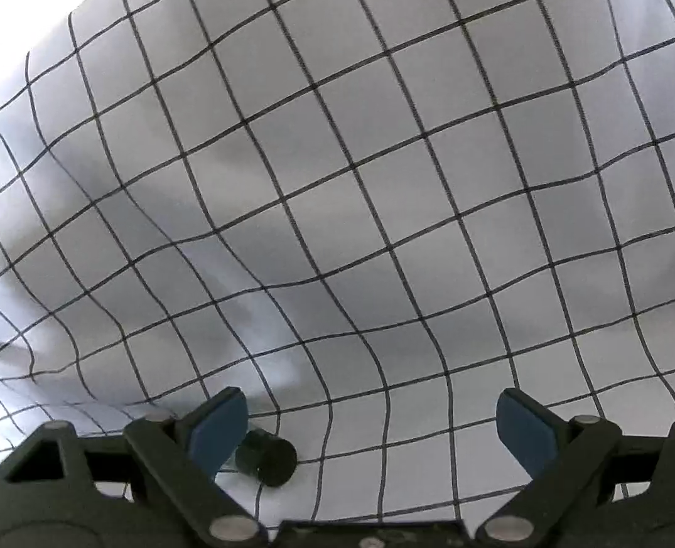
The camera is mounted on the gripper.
Ranking pixel (188, 41) and pixel (245, 292) by distance from the camera, which comes out farther?
Pixel (245, 292)
Is the distance from the camera to pixel (166, 24) greater than the distance to pixel (43, 336)?
Nope
Is pixel (71, 382) farther from the camera than pixel (224, 240), or is it the other way around?
Pixel (71, 382)
How much is the distance from pixel (224, 240) to pixel (166, 24)?
~9.7 centimetres
Estimate how far from the lens pixel (5, 110) is.
~17.9 centimetres
